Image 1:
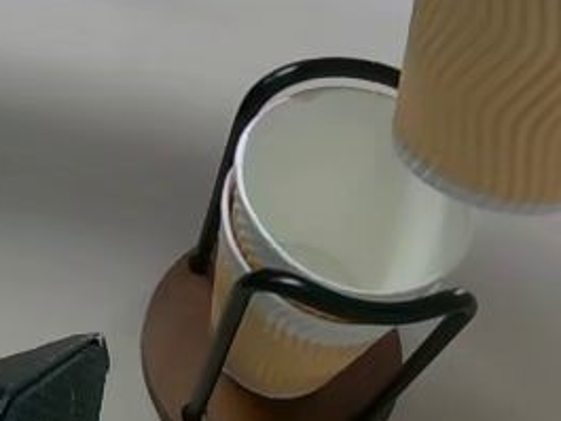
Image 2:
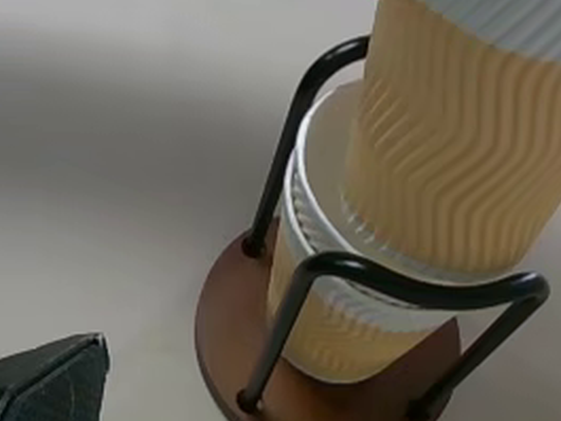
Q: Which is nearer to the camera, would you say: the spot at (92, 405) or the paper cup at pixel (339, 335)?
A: the spot at (92, 405)
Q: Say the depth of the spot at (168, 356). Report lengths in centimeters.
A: 30.8 cm
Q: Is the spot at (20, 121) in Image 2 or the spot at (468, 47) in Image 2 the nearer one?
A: the spot at (468, 47) in Image 2
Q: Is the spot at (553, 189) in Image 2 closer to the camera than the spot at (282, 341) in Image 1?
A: yes
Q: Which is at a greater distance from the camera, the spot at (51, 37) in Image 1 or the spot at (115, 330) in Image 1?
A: the spot at (51, 37) in Image 1
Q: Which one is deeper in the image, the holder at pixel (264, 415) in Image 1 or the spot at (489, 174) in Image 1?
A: the holder at pixel (264, 415) in Image 1
